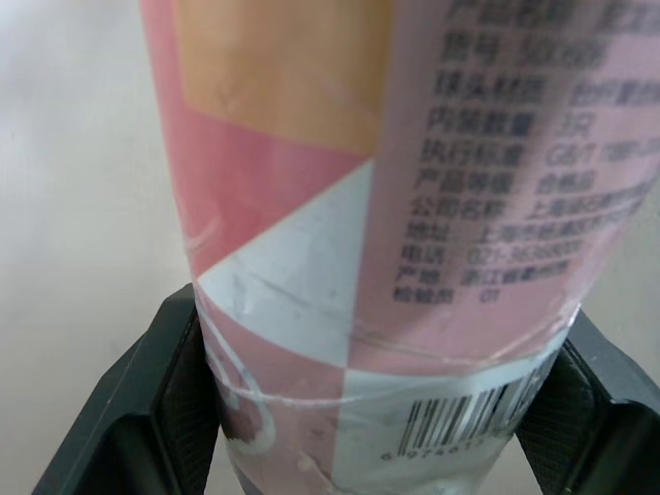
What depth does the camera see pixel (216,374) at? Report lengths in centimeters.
About 6.5cm

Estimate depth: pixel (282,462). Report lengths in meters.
About 0.062m

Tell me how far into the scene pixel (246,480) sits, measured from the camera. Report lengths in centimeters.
About 7.2cm

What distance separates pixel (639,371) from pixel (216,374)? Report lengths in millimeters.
About 64mm

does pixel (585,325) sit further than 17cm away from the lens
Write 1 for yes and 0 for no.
0

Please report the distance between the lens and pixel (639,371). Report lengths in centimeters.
About 6.0cm

